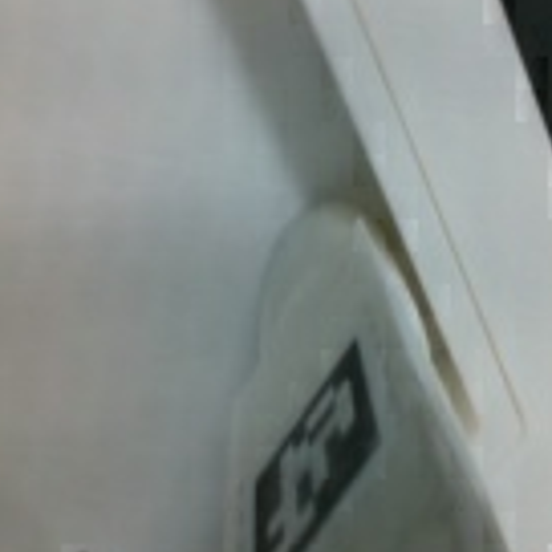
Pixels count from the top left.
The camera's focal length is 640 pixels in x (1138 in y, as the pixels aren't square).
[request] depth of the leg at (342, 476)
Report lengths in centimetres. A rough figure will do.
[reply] Estimated at 8 cm.
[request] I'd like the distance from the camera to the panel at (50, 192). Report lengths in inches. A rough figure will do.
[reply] I'd estimate 6 in.
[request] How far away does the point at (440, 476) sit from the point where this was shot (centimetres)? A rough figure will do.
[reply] It's roughly 7 cm from the lens.
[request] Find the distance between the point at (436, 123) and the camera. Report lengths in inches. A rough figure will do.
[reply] The depth is 5 in.
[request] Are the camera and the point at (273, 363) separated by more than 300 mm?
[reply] no
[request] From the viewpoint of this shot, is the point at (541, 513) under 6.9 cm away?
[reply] no
